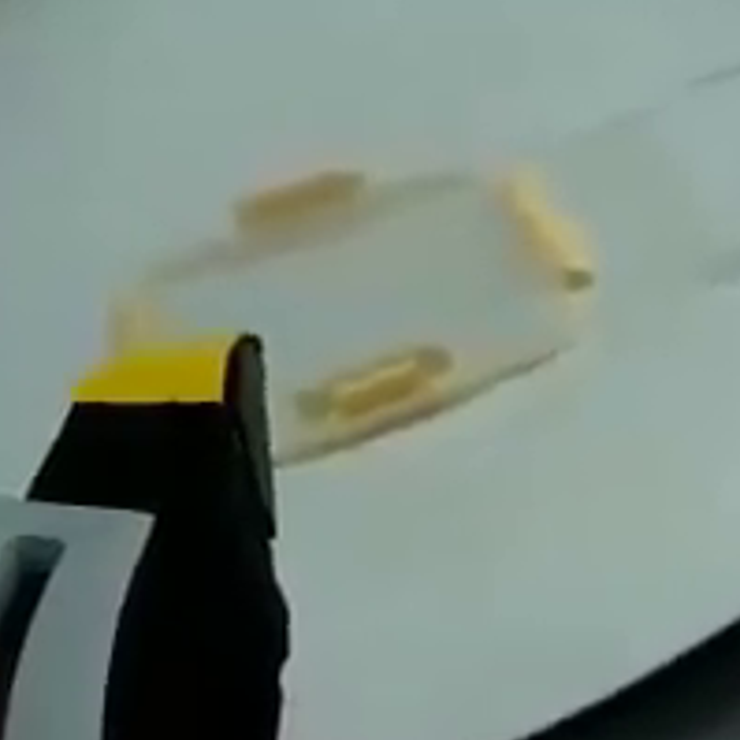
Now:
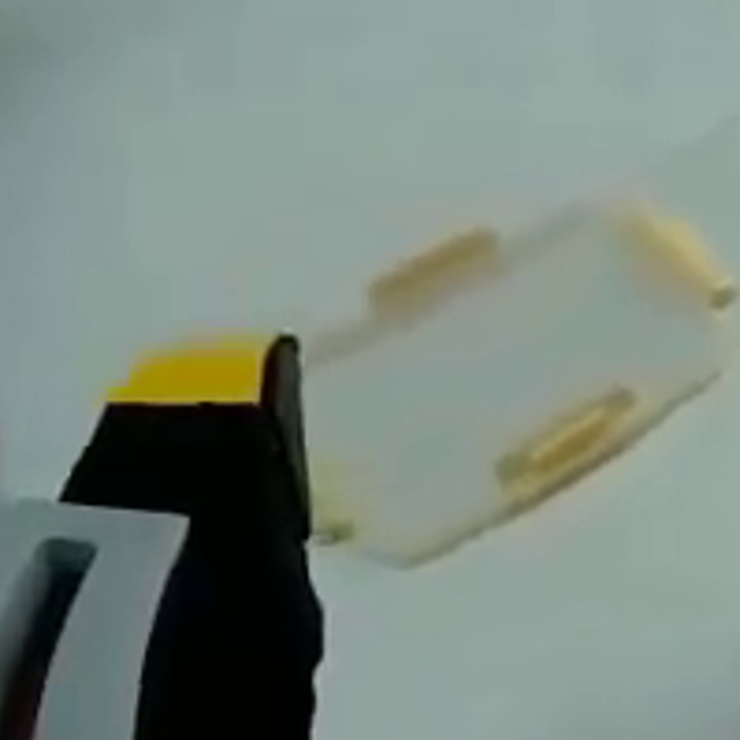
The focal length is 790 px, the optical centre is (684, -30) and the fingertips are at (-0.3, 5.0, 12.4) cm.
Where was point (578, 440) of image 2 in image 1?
[387, 389]
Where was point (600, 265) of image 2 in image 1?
[467, 228]
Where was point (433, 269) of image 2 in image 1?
[296, 203]
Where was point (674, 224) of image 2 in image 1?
[543, 200]
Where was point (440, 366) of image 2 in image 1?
[291, 297]
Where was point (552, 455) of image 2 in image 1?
[359, 398]
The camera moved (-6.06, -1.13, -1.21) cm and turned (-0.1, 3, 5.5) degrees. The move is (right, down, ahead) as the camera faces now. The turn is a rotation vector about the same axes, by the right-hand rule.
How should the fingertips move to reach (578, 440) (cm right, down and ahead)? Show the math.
In image 1: (387, 389)
Lens distortion: too large to triangulate
Depth by eye ≈ 24.0 cm
Right of the camera ≈ -3.7 cm
Down from the camera ≈ 16.5 cm
Offset = (right, down, depth) - fingertips = (-3.7, 16.5, 24.0) - (-0.3, 5.0, 12.4) = (-3.4, 11.5, 11.6) cm
Between the fingers? no
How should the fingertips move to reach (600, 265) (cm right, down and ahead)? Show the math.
In image 1: (467, 228)
Lens distortion: large, but it mostly cancels out here
Without the rotation = (467, 228) rotated by (0.1, -3, -5.5) degrees = (448, 252)
Parallax in x = 448 - 600 = -152 px
Pixels from centre = 448 - 684 = -236 px
Depth = (focal length · move right - pixels from centre · move ahead) / parallax = (790 · (-6.06) - (-236) · (-1.21)) / (-152) = (-4787.4 - 285.56) / (-152) = -5072.96 / (-152) = 33.4 cm
Right of the camera ≈ -3.8 cm
Down from the camera ≈ 13.2 cm
Offset = (right, down, depth) - fingertips = (-3.8, 13.2, 33.4) - (-0.3, 5.0, 12.4) = (-3.5, 8.2, 21.0) cm
Between the fingers? no
